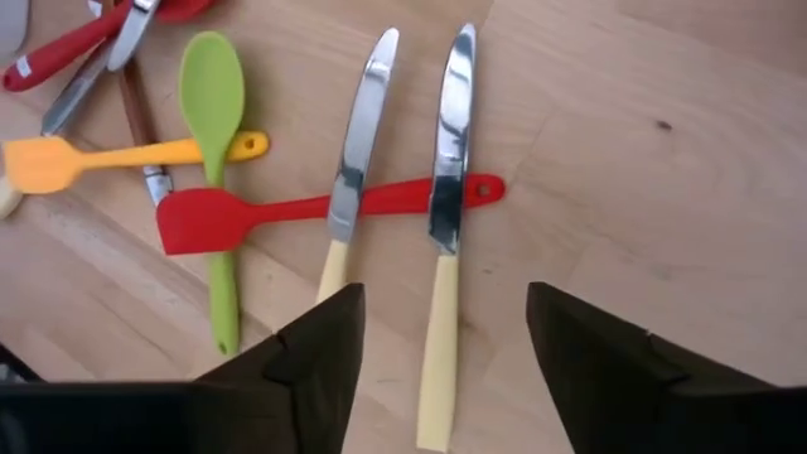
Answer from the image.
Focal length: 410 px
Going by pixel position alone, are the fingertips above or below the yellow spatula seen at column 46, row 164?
Below.
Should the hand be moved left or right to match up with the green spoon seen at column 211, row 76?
left
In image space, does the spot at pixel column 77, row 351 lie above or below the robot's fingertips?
Below.
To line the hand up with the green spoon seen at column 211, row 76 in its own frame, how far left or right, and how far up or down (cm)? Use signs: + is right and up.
(-12.3, 5.6)
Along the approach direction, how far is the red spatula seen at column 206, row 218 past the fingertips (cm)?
13.7
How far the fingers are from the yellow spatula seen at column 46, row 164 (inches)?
12.6
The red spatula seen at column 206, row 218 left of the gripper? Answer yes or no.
Yes.
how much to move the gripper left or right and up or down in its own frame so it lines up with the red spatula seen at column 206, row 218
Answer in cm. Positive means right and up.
(-13.2, -2.5)
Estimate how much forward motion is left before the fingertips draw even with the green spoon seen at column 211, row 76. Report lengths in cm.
15.5
